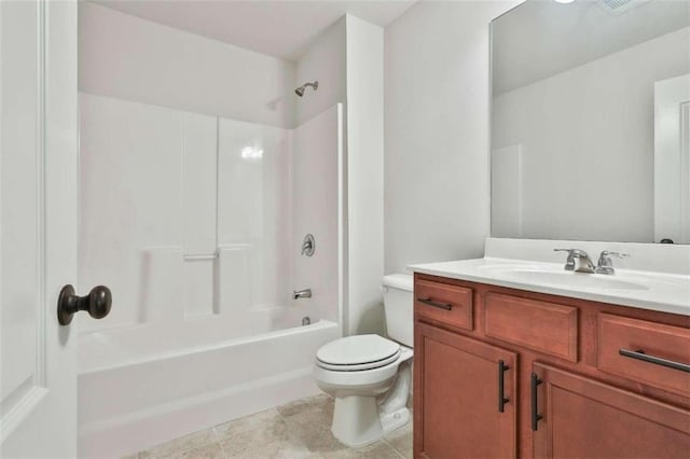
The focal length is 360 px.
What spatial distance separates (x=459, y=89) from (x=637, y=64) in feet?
2.57

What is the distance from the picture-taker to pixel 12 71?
41 centimetres

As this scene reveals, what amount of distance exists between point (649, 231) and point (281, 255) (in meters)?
2.34

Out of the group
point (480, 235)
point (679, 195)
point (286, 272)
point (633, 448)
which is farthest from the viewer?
point (286, 272)

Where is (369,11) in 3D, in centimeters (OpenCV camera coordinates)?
(16, -141, 231)

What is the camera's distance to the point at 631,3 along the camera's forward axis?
1327 millimetres

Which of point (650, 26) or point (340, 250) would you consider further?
point (340, 250)

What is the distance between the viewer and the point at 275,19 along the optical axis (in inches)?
94.7

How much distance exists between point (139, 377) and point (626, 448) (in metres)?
1.84

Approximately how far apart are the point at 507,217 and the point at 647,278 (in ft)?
2.06

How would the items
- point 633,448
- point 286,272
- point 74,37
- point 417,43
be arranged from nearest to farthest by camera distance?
point 74,37
point 633,448
point 417,43
point 286,272

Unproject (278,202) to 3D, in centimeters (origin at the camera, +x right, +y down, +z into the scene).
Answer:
(-55, -23, 295)

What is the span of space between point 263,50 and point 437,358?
2591mm

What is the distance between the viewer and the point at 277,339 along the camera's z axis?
2.04 metres

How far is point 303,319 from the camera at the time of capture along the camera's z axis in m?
2.67

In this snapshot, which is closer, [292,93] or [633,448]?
[633,448]

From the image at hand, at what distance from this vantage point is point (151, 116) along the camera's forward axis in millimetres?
2418

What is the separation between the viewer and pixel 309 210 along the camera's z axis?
2744 mm

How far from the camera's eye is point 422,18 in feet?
7.14

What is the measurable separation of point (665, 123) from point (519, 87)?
2.00ft

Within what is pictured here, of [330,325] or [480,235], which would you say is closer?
[480,235]

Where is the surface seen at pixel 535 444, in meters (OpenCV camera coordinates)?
(0.55, 0.62, 1.02)

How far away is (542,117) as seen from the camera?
5.26ft
